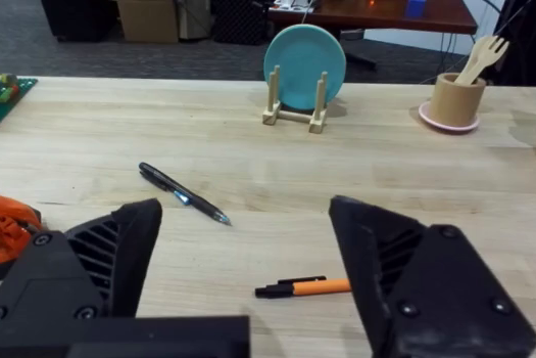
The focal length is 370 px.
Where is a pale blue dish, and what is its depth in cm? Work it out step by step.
Location: (305, 50)
Edge pixels: (280, 31), (330, 99)
Span in pixels = √((330 − 280)² + (99 − 31)²) = 84 px
Actual span ≈ 11.4 cm
Distance from the camera = focal length × actual span ÷ span in pixels = 370 × 11.4 ÷ 84 = 50.2 cm
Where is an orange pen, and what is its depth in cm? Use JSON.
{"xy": [307, 285], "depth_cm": 32.0}
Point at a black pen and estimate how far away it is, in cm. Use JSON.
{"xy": [153, 175], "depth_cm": 43.5}
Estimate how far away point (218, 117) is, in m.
0.550
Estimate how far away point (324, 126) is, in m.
0.530
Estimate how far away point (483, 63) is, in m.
0.493
